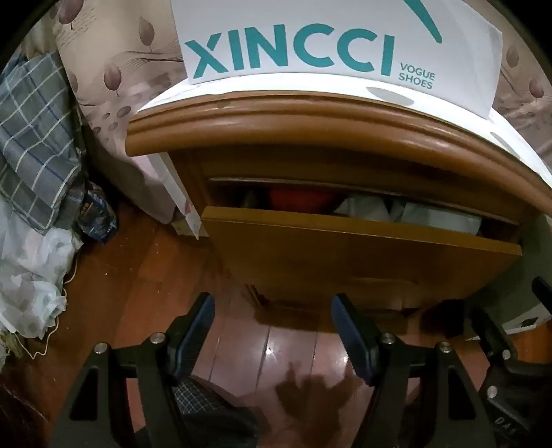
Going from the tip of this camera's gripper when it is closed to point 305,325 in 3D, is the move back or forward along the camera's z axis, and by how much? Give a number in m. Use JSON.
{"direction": "forward", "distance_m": 0.386}

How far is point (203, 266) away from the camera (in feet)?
2.043

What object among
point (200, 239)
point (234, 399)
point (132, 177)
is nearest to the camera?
point (234, 399)

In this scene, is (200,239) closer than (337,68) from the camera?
No

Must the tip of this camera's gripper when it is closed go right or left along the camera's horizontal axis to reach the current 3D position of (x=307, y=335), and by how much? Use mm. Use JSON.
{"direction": "right", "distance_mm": 91}

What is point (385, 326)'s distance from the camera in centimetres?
48.8

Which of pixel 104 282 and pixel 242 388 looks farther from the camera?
pixel 104 282

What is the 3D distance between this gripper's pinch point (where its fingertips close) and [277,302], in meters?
0.448

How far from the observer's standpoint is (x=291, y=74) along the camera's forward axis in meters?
0.131

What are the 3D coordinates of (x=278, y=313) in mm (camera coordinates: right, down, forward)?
(16, 203, 539)

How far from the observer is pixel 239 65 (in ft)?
0.426

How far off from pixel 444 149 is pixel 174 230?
0.768 meters

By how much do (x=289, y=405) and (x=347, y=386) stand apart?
0.502 feet

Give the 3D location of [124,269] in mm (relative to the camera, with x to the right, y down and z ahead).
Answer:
(-536, 116, 626)

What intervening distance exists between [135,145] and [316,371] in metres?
0.566

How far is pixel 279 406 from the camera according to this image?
403 mm

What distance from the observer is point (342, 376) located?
0.432 meters

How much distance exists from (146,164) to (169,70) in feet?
0.846

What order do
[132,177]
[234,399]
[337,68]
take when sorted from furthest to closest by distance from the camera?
[132,177], [234,399], [337,68]

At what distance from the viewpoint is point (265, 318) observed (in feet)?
1.747

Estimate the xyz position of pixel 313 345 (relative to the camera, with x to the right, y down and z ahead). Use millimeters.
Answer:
(104, 277, 486)

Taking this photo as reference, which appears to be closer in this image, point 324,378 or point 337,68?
point 337,68

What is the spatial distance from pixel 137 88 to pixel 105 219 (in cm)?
54.3

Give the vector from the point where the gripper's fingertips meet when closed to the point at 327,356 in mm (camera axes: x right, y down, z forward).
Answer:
(140, 268, 335)

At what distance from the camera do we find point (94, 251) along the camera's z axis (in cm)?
67.7

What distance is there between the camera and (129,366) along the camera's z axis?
0.052 meters

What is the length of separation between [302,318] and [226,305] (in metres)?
0.208
